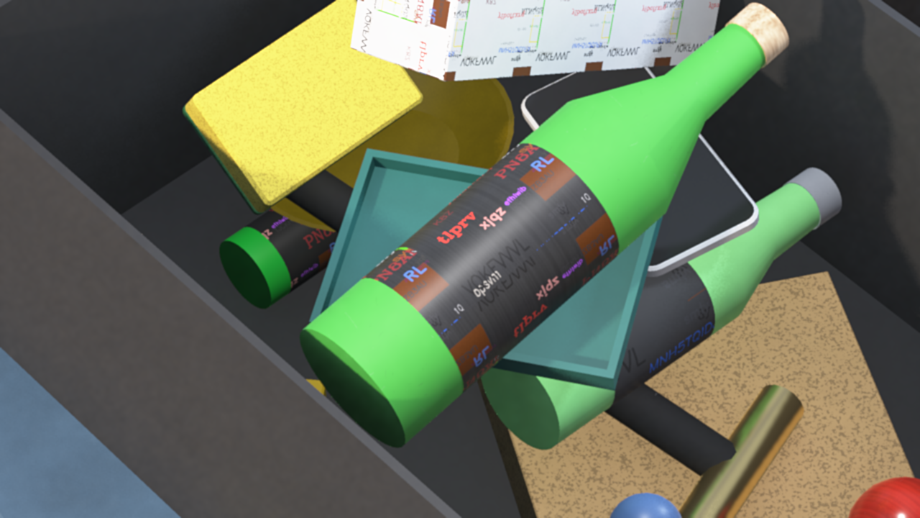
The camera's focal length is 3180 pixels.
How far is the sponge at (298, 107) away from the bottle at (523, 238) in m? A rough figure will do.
0.2
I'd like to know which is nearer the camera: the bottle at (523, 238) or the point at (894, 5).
bottle at (523, 238)
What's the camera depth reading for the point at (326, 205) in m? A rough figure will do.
1.7
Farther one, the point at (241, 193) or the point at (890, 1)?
point at (890, 1)
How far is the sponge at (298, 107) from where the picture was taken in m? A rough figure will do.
1.7
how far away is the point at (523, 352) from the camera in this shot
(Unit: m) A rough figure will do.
1.6
